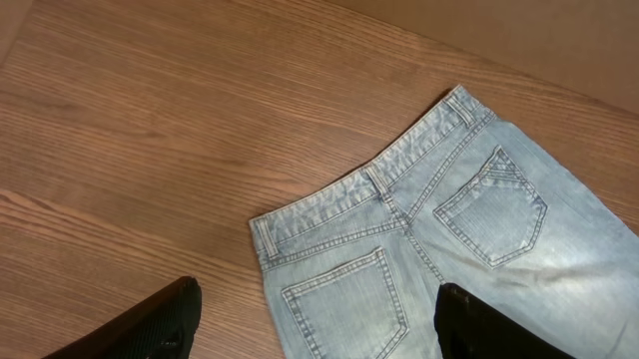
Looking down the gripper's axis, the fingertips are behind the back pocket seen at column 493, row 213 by 30 cm.
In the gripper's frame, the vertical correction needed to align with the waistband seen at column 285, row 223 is 16 cm down.
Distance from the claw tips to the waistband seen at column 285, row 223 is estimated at 32 cm.
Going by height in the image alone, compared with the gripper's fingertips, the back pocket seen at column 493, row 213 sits higher.
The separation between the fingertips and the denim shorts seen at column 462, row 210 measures 39 cm.
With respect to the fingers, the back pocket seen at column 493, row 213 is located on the right.
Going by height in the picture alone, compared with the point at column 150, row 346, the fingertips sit higher.
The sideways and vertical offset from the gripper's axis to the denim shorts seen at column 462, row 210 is 19 cm to the right and 15 cm down.
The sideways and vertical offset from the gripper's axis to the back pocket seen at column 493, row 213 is 23 cm to the right and 16 cm down.
